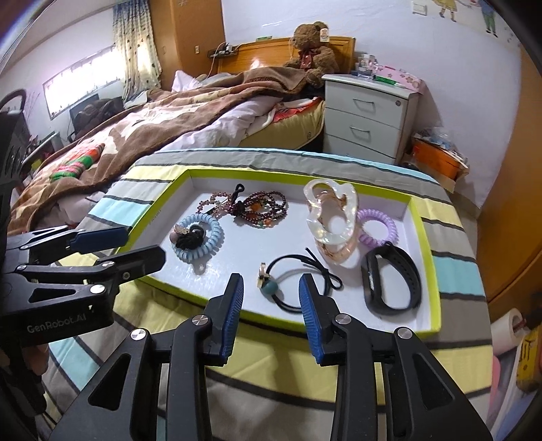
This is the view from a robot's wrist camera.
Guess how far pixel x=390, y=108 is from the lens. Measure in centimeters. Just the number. 63
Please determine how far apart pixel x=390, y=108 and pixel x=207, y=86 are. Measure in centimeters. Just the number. 114
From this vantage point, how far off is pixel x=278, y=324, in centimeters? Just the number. 13
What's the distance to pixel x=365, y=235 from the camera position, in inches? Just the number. 7
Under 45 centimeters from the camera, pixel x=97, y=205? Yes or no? yes
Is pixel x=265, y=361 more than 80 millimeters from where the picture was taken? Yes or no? yes
